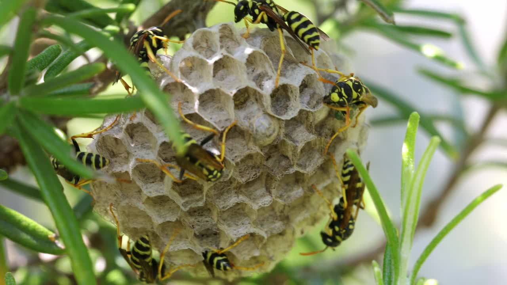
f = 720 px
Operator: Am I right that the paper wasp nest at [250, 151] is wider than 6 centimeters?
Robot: nope
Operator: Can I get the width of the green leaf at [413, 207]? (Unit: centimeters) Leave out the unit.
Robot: 0.2
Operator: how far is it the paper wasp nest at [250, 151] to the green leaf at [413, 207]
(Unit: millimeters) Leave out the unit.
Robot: 25
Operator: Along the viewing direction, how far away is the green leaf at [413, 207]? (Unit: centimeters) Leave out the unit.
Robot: 9.7
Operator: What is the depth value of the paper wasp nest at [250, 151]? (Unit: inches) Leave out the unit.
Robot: 4.1
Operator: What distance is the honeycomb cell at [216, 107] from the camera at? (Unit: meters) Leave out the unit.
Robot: 0.107
